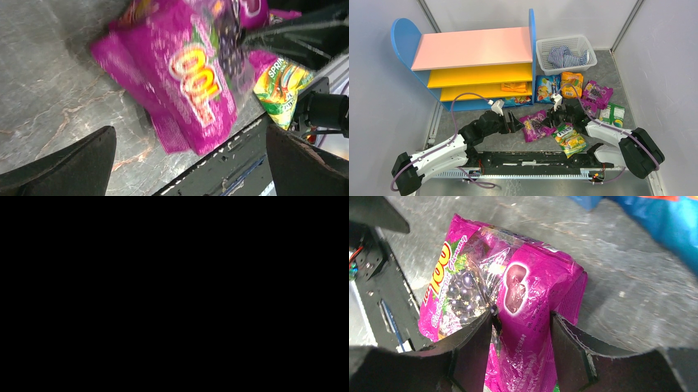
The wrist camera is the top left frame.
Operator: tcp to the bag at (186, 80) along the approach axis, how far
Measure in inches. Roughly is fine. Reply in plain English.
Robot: About 2 inches, forward only.
